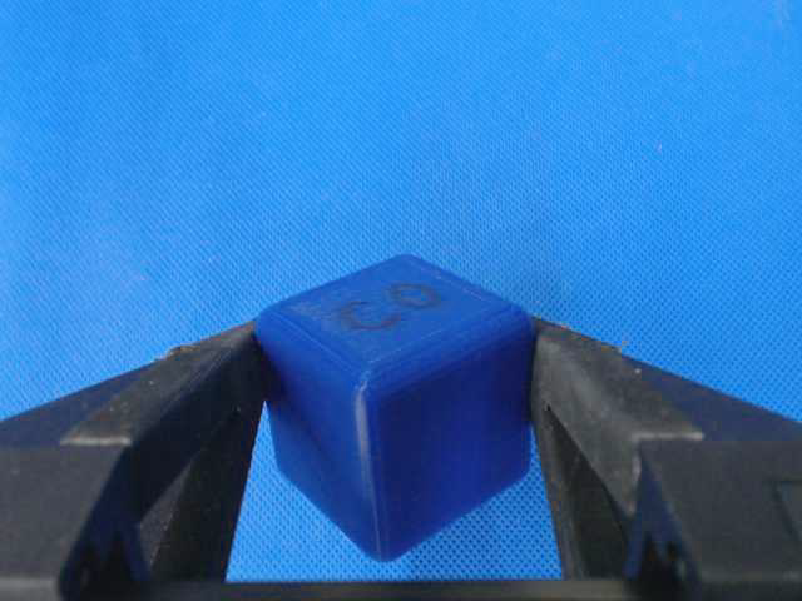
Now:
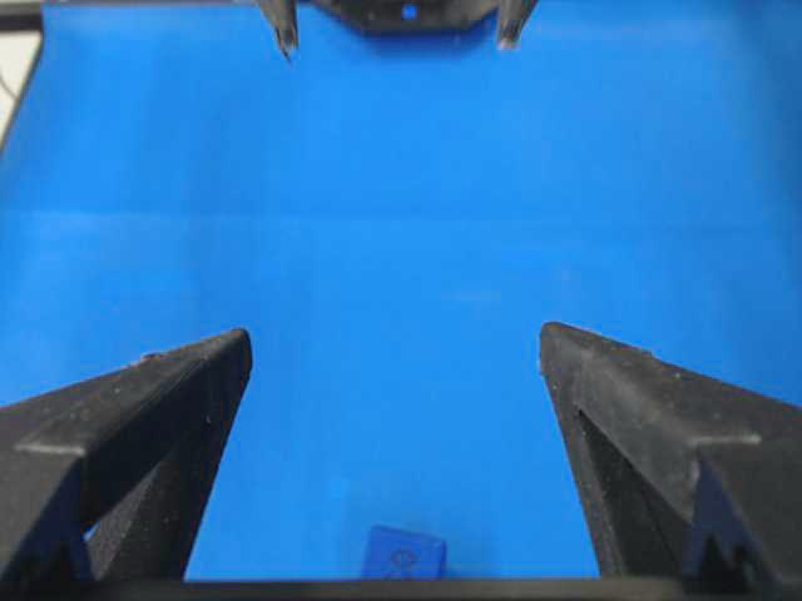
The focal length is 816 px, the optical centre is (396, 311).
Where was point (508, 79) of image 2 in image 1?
out of view
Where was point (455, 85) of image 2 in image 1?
out of view
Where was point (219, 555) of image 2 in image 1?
hidden
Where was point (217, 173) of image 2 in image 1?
out of view
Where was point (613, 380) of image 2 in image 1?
on the gripper
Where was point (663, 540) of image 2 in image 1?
on the gripper
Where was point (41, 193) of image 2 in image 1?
out of view
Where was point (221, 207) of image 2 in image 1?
out of view
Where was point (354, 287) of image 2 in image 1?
out of view
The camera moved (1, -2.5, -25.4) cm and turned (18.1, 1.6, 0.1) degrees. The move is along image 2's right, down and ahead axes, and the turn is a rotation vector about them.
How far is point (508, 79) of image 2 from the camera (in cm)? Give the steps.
Same point in image 1: out of view, so can't triangulate
Depth by eye ≈ 63.6 cm
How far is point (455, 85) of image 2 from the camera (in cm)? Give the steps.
Same point in image 1: out of view, so can't triangulate
Depth by eye ≈ 63.5 cm
